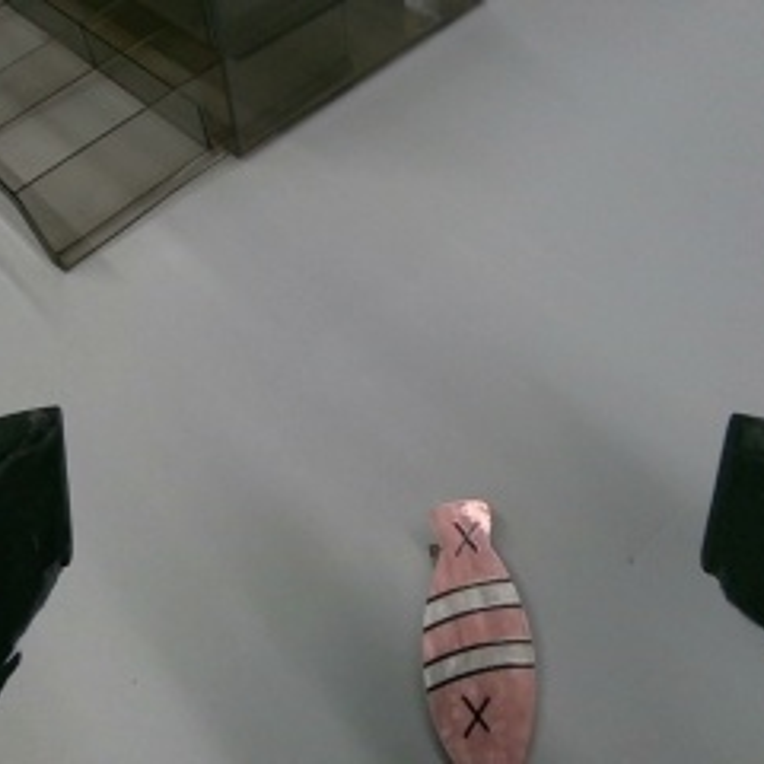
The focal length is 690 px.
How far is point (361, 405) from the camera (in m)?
0.18
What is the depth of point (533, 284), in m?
0.20
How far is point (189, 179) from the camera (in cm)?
23.3
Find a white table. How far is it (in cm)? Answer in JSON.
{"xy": [596, 288], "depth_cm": 19.8}
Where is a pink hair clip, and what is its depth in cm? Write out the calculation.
Position in the image: (475, 641)
Opposite edges: (424, 631), (530, 631)
Span in pixels = 530 − 424 = 106 px
Physical span ≈ 2.2 cm
Distance = focal length × physical span / span in pixels = 690 × 2.2 / 106 = 14.3 cm
